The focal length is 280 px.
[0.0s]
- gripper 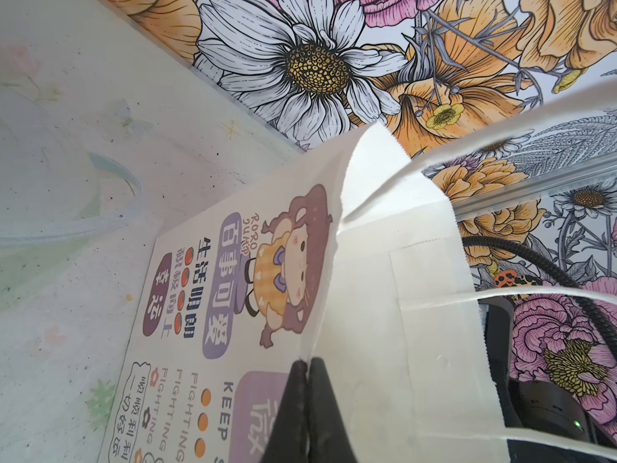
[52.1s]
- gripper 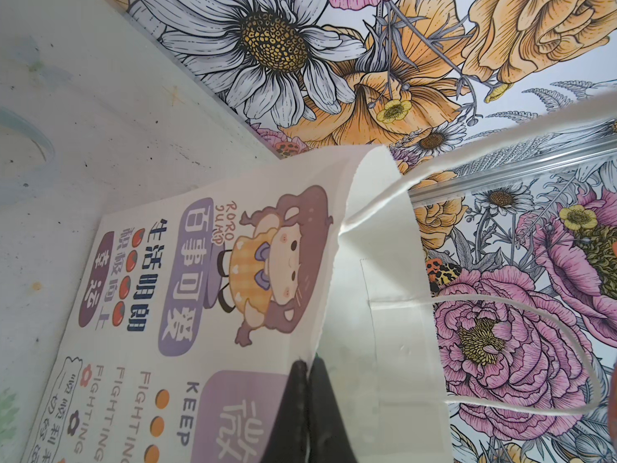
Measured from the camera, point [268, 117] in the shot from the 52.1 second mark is 54 centimeters away.
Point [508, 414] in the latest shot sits 61 centimeters from the camera.
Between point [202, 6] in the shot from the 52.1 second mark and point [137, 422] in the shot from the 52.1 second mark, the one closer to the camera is point [137, 422] in the shot from the 52.1 second mark.
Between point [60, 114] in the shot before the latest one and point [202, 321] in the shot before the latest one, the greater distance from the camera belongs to point [60, 114] in the shot before the latest one.
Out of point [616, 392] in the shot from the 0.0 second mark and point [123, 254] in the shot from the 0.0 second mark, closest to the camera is point [123, 254] in the shot from the 0.0 second mark.
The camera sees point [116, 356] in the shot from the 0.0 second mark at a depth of 26 centimeters.
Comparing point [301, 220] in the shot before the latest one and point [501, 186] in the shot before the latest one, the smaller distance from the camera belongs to point [301, 220] in the shot before the latest one.
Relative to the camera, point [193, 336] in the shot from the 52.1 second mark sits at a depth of 15 centimeters.
